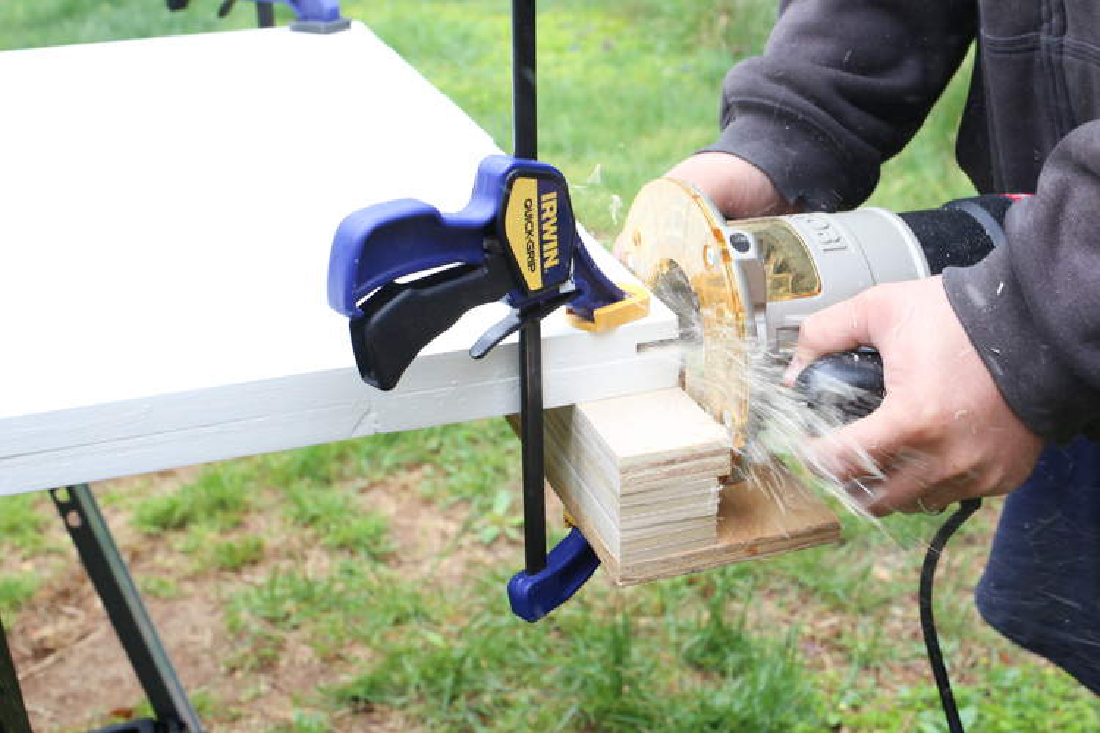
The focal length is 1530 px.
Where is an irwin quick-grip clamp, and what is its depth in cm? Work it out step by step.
Pixel: (465, 279)
Edge pixels: (434, 208), (566, 595)
Span in the image = sqrt((566 - 434)^2 + (595 - 208)^2) = 409 px
Real span: about 24.0 cm
Depth = focal length * real span / span in the image = 1530 * 24.0 / 409 = 89.8 cm
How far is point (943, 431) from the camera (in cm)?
101.6
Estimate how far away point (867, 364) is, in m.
1.033
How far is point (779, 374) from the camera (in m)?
1.049
